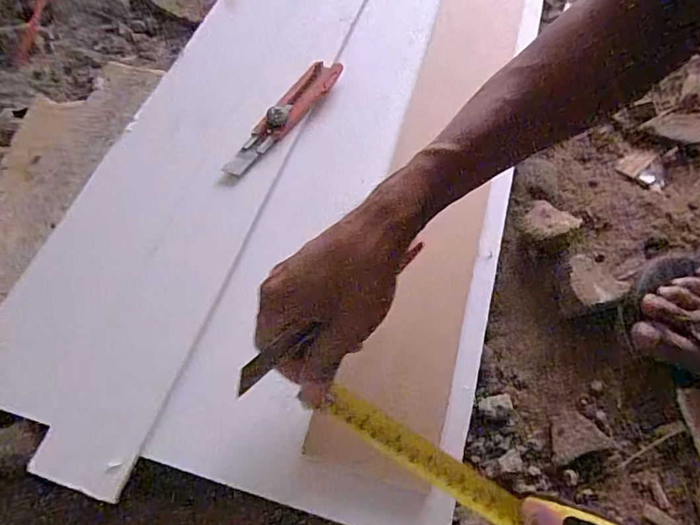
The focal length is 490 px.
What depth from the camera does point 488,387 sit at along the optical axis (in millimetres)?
426

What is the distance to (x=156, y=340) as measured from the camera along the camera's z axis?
413 mm

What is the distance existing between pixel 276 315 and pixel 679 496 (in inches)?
13.60

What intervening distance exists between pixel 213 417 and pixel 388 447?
14.0cm

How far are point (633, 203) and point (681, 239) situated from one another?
5.7 cm

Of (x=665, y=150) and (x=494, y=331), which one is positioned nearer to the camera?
(x=494, y=331)

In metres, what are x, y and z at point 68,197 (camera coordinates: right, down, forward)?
(-0.279, -0.065, 0.494)

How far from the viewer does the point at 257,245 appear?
453 mm

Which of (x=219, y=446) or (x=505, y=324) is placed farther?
(x=505, y=324)

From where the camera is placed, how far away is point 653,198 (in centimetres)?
50.6

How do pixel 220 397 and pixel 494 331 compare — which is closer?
pixel 220 397

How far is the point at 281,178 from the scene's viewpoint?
48.5cm

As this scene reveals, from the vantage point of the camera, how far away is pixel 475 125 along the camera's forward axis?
29.8 centimetres

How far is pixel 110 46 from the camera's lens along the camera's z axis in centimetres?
60.9

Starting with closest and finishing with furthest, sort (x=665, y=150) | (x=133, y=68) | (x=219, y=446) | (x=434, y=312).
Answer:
(x=219, y=446)
(x=434, y=312)
(x=665, y=150)
(x=133, y=68)

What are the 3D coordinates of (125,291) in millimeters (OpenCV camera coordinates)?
(-197, 26, 437)

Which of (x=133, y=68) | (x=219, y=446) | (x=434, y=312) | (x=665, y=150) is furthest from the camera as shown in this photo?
(x=133, y=68)

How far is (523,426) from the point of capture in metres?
0.408

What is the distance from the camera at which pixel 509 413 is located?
41.3cm

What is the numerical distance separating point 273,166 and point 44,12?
391mm

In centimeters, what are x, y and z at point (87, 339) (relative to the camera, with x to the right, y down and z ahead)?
(-21.7, 6.4, 41.4)

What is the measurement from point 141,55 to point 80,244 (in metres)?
0.290

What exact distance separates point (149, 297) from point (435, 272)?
251mm
